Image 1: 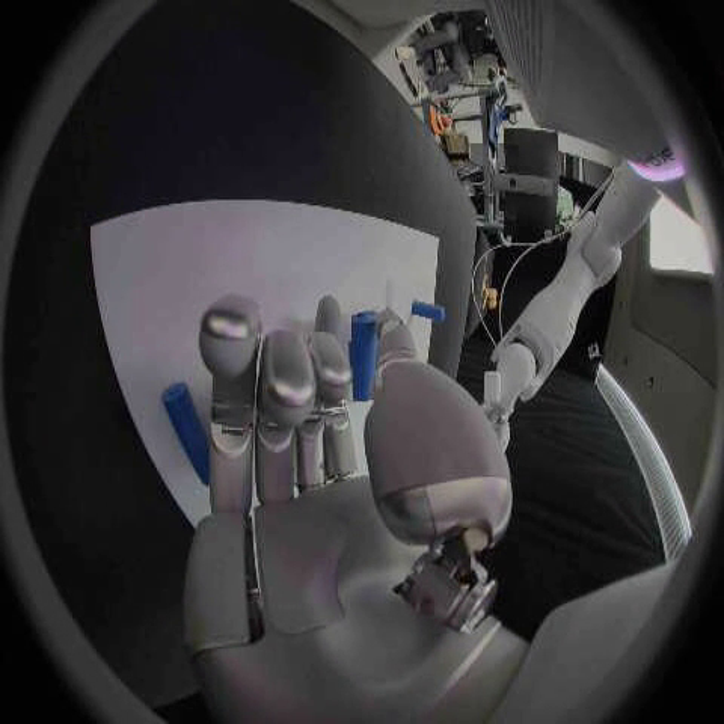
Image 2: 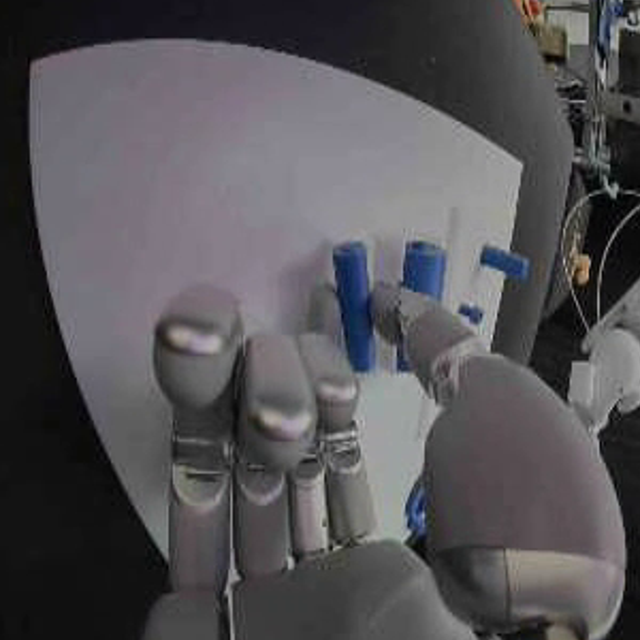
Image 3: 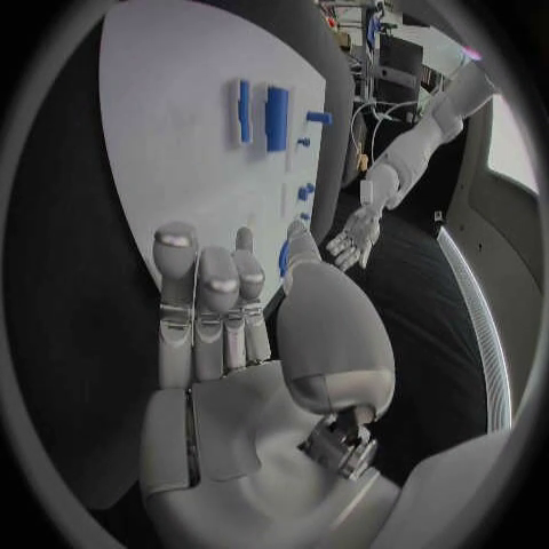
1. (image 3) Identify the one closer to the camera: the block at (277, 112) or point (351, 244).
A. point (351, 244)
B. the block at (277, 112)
B
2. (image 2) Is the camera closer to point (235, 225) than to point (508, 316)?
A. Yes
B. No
A
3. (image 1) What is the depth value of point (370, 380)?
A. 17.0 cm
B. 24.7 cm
A
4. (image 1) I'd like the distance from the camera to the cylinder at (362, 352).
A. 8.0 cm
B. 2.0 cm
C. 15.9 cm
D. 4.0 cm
C
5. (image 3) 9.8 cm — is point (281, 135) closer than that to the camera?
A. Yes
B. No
B
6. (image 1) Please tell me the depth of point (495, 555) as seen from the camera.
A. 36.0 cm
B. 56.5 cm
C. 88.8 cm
B
